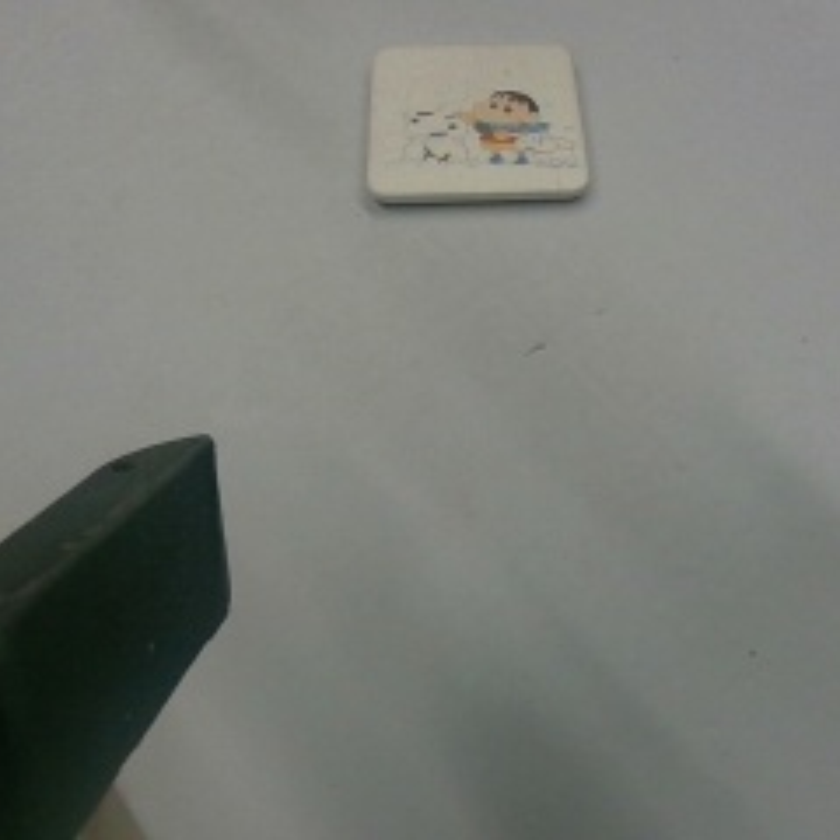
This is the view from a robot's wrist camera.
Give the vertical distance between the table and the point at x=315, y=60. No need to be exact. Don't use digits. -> zero centimetres
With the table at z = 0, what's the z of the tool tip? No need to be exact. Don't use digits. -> five centimetres
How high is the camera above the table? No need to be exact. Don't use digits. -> fifteen centimetres
